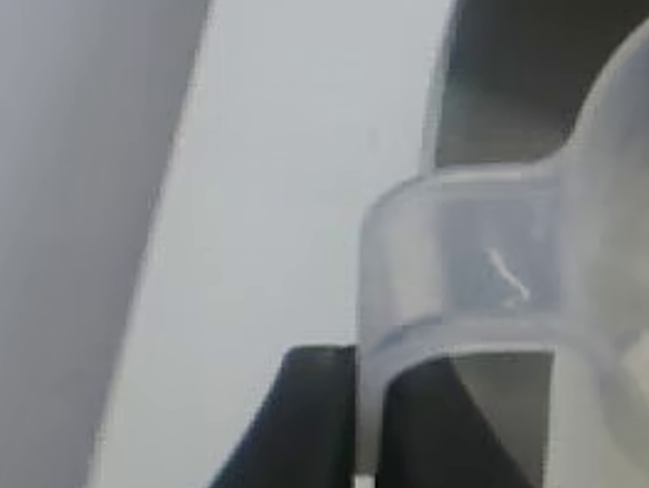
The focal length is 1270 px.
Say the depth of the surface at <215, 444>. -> It's 40.3 centimetres away.
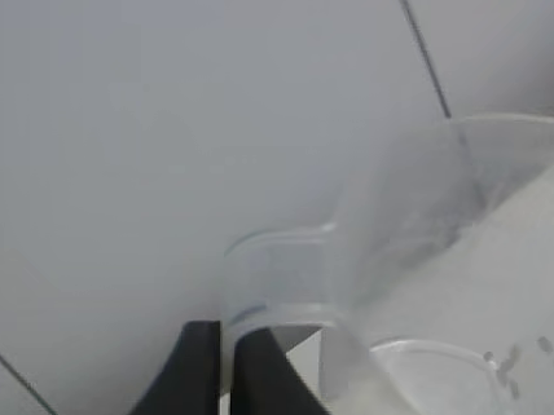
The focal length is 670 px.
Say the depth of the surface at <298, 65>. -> It's 48.7 centimetres away.
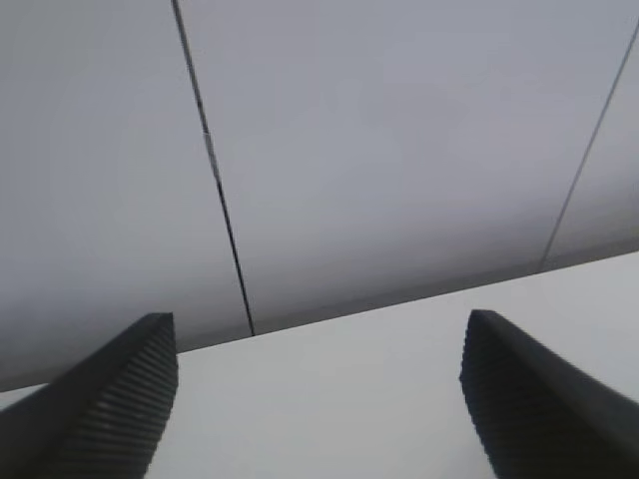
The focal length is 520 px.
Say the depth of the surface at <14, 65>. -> It's 34.4 centimetres away.
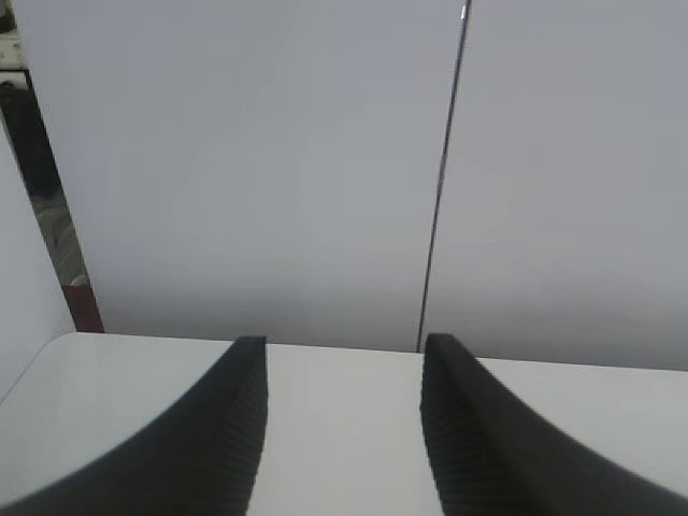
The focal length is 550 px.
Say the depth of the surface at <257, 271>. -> It's 62.6 centimetres away.
